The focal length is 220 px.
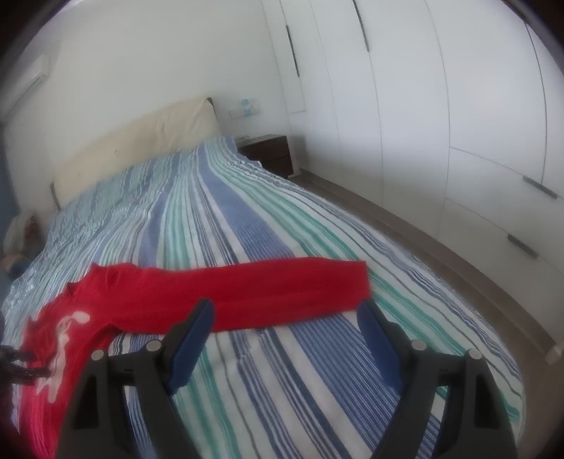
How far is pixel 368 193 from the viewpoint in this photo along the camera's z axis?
1244mm

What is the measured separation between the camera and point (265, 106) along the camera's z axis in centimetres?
166.1

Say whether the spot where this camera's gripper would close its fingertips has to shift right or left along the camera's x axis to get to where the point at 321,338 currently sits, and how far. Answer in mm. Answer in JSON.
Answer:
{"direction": "right", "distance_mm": 36}

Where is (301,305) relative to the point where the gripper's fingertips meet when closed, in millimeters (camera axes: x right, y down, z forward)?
(19, 30, 97)

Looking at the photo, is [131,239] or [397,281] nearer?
[397,281]

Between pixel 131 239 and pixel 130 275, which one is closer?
pixel 130 275

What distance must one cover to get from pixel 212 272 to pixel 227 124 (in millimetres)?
1724

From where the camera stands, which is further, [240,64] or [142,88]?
[240,64]

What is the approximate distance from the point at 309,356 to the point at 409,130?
38.96 inches

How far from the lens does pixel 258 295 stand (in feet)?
0.811

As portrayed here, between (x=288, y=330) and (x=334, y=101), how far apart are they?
1370mm

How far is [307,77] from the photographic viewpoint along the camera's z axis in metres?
1.221

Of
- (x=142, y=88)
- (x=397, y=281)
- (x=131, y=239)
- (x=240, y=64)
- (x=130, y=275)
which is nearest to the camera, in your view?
(x=397, y=281)

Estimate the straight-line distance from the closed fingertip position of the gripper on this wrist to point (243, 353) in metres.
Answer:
0.104

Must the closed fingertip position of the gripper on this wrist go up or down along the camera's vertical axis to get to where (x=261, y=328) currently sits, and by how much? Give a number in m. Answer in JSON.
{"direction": "down", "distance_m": 0.053}

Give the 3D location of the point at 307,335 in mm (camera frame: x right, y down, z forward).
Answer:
(25, 91, 200)

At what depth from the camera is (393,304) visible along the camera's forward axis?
205 millimetres

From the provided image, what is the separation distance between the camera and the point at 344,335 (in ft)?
0.629

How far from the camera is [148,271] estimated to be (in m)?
0.324

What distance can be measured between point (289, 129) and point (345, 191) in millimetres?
896

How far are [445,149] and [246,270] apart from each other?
2.868 feet

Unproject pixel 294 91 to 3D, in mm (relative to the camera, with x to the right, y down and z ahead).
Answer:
(97, -1251, 1473)

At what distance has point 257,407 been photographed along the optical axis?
146 mm

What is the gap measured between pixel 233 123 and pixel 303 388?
6.302ft

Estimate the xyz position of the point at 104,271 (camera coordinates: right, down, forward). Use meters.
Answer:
(-0.381, 0.060, 0.342)

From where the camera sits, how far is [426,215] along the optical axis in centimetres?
87.4

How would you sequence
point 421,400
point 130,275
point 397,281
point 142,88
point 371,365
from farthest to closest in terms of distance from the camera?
point 142,88 → point 130,275 → point 397,281 → point 371,365 → point 421,400
